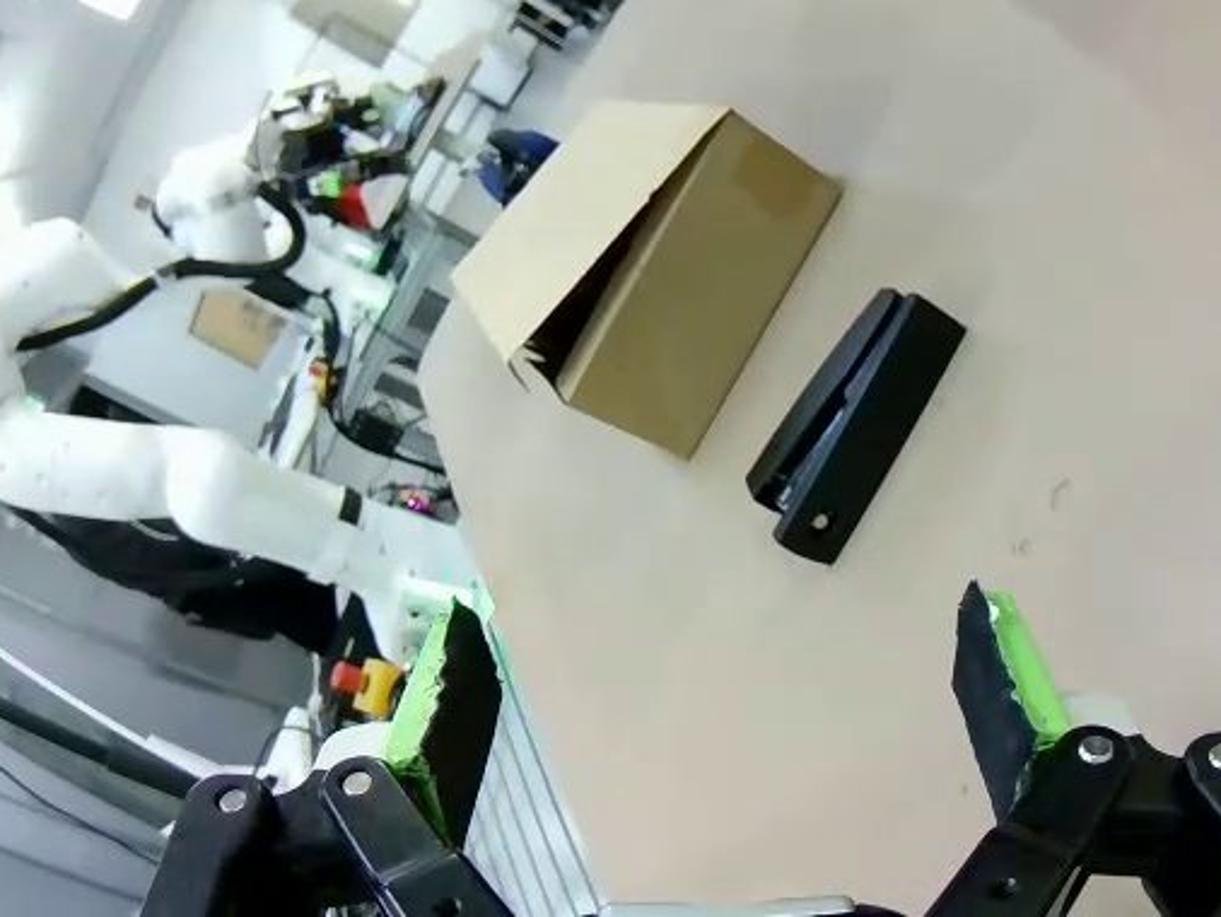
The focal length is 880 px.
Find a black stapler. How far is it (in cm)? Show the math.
Pixel: (853, 418)
Opposite edges: (777, 541), (923, 299)
Span in pixels = sqrt((923 - 777)**2 + (541 - 299)**2) = 283 px
True span ~ 11.9 cm
Distance from the camera = focal length * true span / span in pixels = 880 * 11.9 / 283 = 37.0 cm
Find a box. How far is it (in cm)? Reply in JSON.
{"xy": [645, 276], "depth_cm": 46.8}
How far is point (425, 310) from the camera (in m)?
2.43
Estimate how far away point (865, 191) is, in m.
0.48
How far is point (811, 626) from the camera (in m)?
0.37
